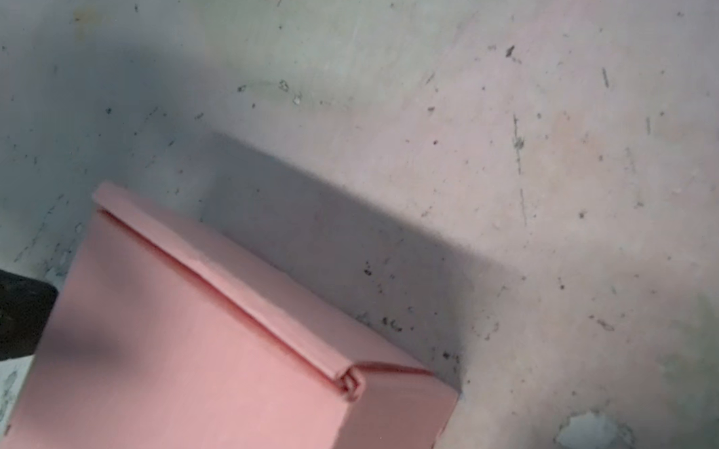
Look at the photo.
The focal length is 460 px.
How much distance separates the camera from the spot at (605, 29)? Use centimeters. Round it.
12 cm
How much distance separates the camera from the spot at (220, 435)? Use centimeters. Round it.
11 cm
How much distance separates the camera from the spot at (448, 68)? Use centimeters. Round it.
15 cm
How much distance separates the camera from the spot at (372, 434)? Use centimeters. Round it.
10 cm
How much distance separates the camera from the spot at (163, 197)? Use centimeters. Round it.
21 cm
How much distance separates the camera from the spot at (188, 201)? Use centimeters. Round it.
20 cm
